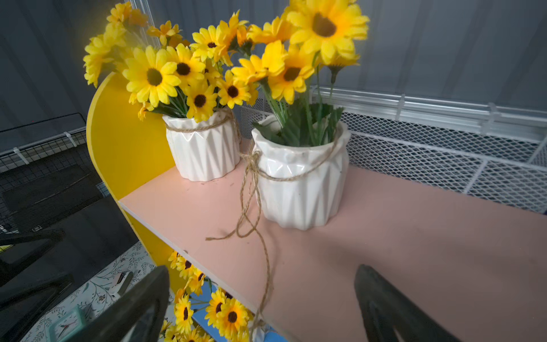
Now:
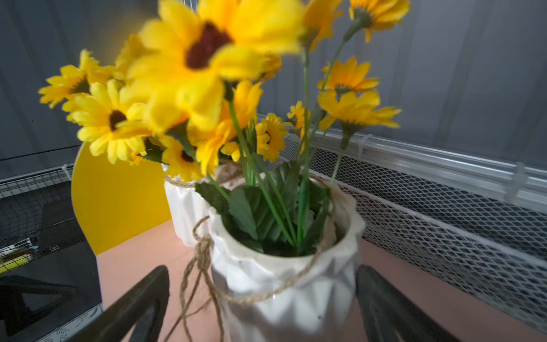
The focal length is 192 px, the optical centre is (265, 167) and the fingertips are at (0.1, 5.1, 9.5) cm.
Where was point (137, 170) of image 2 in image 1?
[140, 125]
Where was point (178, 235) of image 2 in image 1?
[184, 176]
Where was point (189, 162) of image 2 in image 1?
[199, 108]
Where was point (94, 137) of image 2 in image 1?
[138, 88]
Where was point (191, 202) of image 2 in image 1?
[196, 144]
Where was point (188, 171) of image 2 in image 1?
[199, 114]
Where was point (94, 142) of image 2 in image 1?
[139, 92]
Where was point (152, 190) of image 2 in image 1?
[152, 144]
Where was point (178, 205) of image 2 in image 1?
[185, 148]
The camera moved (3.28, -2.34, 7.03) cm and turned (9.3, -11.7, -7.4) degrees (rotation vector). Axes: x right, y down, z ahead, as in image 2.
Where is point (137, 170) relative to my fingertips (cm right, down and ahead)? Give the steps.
In image 1: (140, 125)
Lens distortion: small
Without the rotation = (140, 125) rotated by (-9.3, 11.7, 7.4) degrees = (196, 148)
Parallax in x = 196 - 137 = 59 px
Pixels from centre = 196 - 265 = -69 px
Depth = (focal length · move right - pixels from centre · move ahead) / parallax = (192 · 3.28 - (-69) · 7.03) / 59 = (629.76 - (-485.07)) / 59 = 1114.83 / 59 = 18.9 cm
Right of the camera = (x - centre x) · depth / focal length = (137 - 265) · 18.9 / 192 = -12.6 cm
Down from the camera = (y - centre y) · depth / focal length = (170 - 167) · 18.9 / 192 = 0.3 cm
Offset = (right, down, depth) - fingertips = (-12.6, 0.3, 18.9) - (0.1, 5.1, 9.5) = (-12.7, -4.8, 9.4) cm
Is that point where the fingertips would close? no
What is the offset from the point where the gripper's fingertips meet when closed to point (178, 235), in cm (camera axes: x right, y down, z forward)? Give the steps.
In image 1: (184, 176)
Lens distortion: small
Without the rotation = (184, 176) rotated by (-9.3, 11.7, 7.4) degrees = (224, 199)
Parallax in x = 224 - 178 = 46 px
Pixels from centre = 224 - 265 = -41 px
Depth = (focal length · move right - pixels from centre · move ahead) / parallax = (192 · 3.28 - (-41) · 7.03) / 46 = (629.76 - (-288.23)) / 46 = 917.99 / 46 = 20.0 cm
Right of the camera ≈ -9.0 cm
Down from the camera ≈ 6.6 cm
Offset = (right, down, depth) - fingertips = (-9.0, 6.6, 20.0) - (0.1, 5.1, 9.5) = (-9.1, 1.5, 10.5) cm
Is that point where the fingertips would close? no
